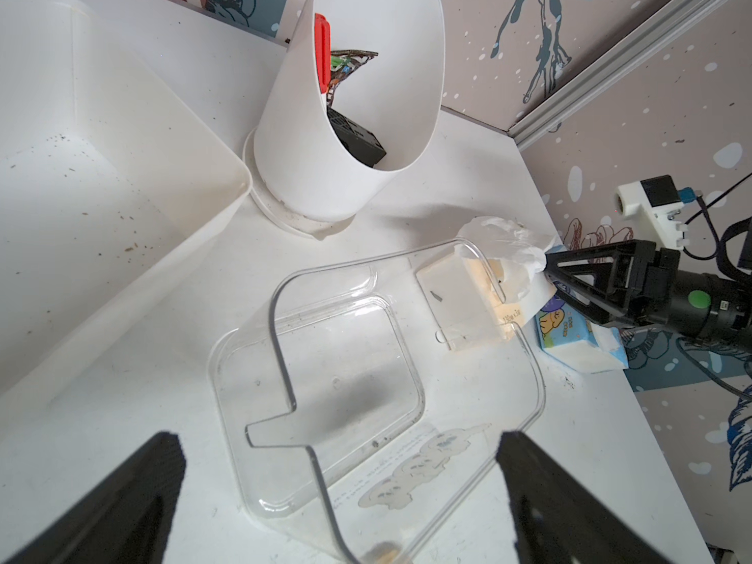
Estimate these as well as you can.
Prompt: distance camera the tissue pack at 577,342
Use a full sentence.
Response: From the lens, the tissue pack at 577,342 is about 16.2 inches away.

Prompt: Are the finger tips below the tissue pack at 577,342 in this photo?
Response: Yes.

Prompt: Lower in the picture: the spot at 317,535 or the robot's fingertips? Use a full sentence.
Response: In the picture, the spot at 317,535 appears lower than the robot's fingertips.

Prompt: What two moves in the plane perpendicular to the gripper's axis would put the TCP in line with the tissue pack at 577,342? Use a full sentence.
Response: In gripper coordinates, pointing the fingers straight at the tissue pack at 577,342 calls for a shift of 11.1 inches right and 7.4 inches down.

